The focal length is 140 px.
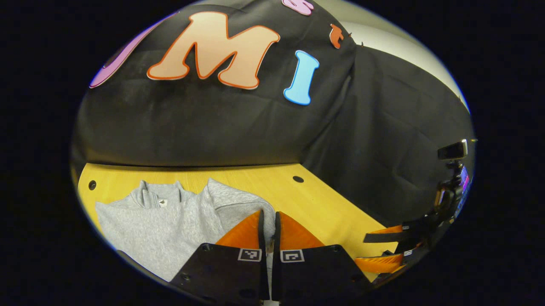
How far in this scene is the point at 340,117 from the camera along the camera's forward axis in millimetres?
726

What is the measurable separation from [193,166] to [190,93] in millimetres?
265

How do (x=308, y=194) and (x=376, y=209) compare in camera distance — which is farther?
(x=376, y=209)

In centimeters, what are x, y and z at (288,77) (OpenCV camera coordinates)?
(5.5, -31.8, 40.7)

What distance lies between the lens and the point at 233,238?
8.0 cm

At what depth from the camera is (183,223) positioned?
0.20 metres

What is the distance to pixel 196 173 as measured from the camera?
15.18 inches

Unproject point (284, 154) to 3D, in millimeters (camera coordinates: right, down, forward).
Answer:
(54, -8, 607)

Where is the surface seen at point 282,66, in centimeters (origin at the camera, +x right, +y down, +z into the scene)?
(3.4, -34.7, 36.7)

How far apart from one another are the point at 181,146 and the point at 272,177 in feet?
1.14

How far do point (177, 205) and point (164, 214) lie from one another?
45mm

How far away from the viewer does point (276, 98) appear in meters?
0.43

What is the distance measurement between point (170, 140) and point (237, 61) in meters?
0.31

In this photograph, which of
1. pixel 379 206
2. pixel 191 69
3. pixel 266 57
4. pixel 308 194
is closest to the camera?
pixel 191 69

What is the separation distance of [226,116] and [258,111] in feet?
0.36

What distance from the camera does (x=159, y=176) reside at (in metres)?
0.30

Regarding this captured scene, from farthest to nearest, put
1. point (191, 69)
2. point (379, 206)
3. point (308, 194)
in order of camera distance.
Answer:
point (379, 206) > point (308, 194) > point (191, 69)

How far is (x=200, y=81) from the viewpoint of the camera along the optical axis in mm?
265

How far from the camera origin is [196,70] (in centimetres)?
23.7

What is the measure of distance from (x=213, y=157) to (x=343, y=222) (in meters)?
0.50

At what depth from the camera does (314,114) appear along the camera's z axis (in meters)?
0.59

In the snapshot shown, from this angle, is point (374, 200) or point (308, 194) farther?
point (374, 200)

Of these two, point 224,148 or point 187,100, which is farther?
point 224,148
